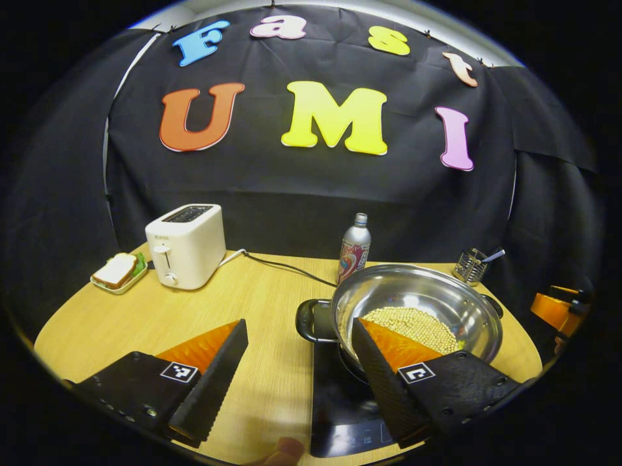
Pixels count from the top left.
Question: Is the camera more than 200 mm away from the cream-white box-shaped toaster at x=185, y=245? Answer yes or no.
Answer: Yes

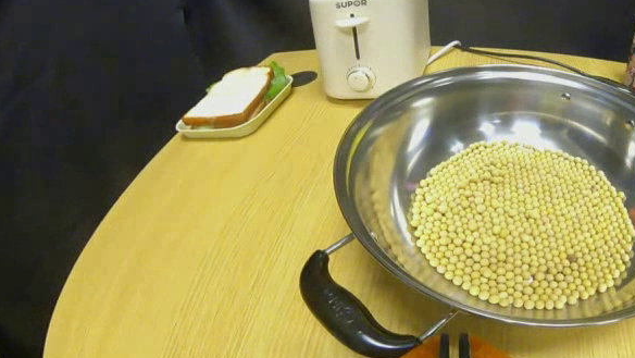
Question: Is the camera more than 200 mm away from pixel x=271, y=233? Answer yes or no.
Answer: Yes

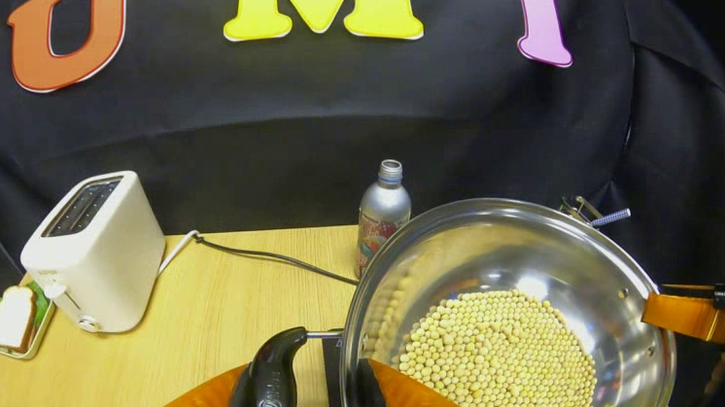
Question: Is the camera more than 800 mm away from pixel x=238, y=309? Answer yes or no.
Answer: No

